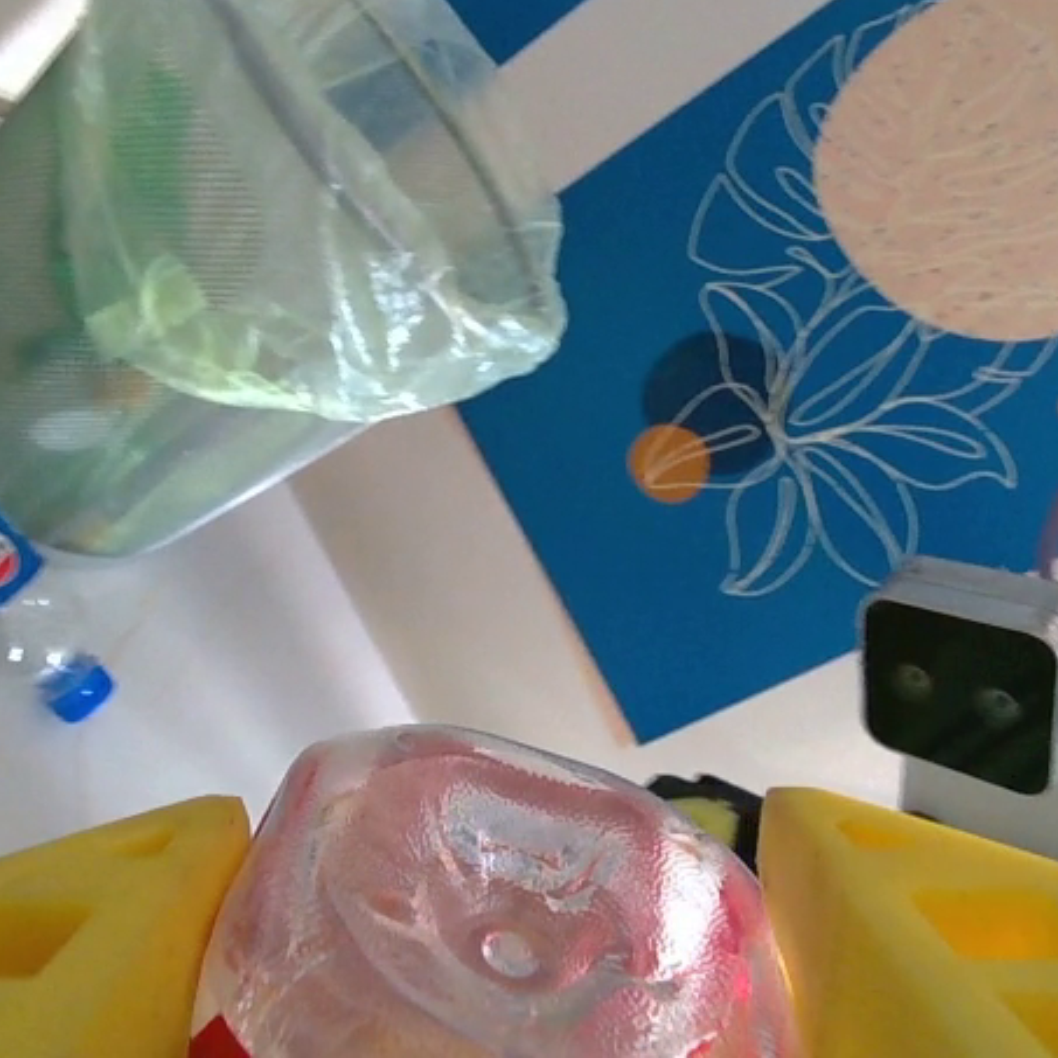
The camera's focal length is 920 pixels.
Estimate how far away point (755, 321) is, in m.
0.678
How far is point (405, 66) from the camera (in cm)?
54.8
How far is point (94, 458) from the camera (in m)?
0.436
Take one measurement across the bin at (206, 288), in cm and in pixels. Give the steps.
Actual size ≈ 23.0 cm
Edges: (84, 16), (296, 469)
Apparent size = sqrt((296 - 84)^2 + (469 - 16)^2) = 500 px
